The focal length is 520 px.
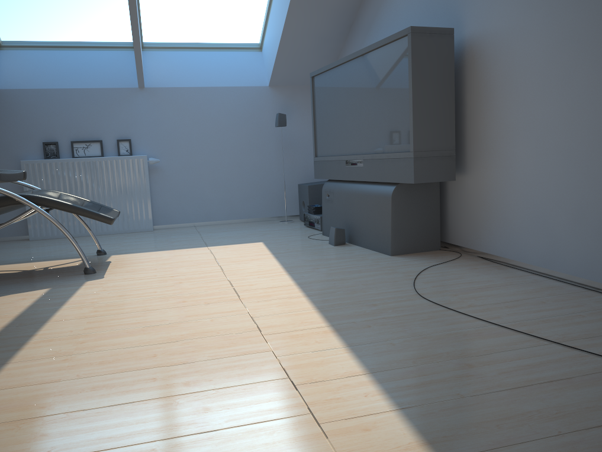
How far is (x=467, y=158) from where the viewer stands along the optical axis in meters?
3.41

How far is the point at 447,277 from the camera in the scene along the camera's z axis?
287cm

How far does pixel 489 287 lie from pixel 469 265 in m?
0.54

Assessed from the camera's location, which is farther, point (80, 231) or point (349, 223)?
point (80, 231)

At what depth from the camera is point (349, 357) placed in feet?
5.90

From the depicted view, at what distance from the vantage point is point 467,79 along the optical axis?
3.35 meters

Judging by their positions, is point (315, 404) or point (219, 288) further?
point (219, 288)

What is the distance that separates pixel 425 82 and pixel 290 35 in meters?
2.30

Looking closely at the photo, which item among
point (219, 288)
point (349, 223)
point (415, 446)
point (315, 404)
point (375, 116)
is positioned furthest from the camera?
point (349, 223)

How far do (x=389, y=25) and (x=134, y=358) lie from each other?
139 inches

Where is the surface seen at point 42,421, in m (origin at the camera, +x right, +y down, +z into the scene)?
(-0.71, 0.54, 1.44)

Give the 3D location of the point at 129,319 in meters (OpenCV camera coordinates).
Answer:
(-0.78, 0.42, 2.38)

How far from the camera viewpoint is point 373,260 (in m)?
3.43

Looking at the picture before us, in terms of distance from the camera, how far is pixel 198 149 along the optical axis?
5.72 meters

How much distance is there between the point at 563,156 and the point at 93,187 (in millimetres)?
4388

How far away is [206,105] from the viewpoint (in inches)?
224

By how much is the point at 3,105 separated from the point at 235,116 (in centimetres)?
229

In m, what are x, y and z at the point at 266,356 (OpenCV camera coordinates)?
(-0.12, 0.46, 1.85)

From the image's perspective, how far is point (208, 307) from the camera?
99.0 inches

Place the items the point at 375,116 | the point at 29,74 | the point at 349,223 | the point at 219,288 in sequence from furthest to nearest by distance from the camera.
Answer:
the point at 29,74, the point at 349,223, the point at 375,116, the point at 219,288

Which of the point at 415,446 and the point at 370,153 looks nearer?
the point at 415,446

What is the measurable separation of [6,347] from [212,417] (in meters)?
1.13

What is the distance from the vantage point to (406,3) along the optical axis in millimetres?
4050
